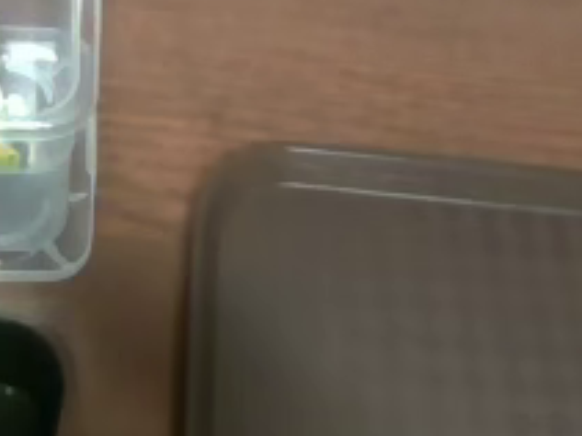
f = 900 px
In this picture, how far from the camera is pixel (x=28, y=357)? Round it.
33 centimetres.
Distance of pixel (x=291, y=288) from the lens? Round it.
40 centimetres.
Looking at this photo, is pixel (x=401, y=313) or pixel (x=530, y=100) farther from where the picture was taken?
Pixel (x=530, y=100).
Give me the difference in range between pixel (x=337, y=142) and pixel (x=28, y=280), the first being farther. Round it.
8 centimetres.
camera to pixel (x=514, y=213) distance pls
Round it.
45 centimetres.
